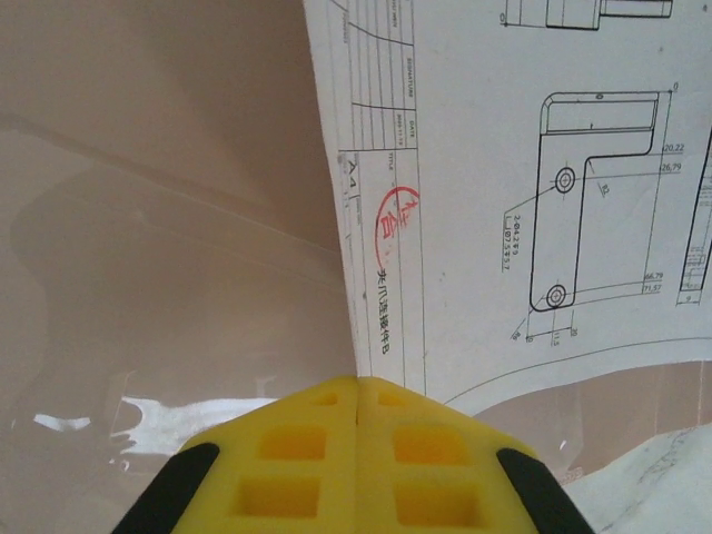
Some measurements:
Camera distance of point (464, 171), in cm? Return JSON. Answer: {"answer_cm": 12.4}
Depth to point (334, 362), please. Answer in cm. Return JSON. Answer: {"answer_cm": 13.4}
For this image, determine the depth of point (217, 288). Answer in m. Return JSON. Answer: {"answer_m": 0.118}
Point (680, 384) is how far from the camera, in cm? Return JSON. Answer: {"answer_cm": 18.8}
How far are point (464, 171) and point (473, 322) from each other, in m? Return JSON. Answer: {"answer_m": 0.048}
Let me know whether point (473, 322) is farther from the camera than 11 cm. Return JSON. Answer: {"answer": true}
